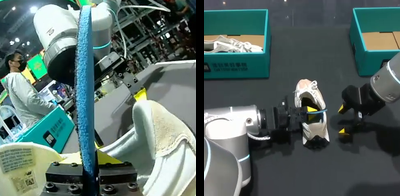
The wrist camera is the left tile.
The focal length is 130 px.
[request] Length of the straight line joining point <175, 42> and point <173, 112>?
[1] 2.767 m
[2] 4.987 m
[3] 1.535 m
[4] 8.989 m
[reply] 1
[request] Can you tell if point <75, 161> is more than 0.06 m away from the camera?
[1] Yes
[2] No
[reply] 1
[request] Find the distance between point <186, 86> and the camera.
[1] 0.294 m
[2] 0.076 m
[3] 0.149 m
[4] 0.577 m
[reply] 1
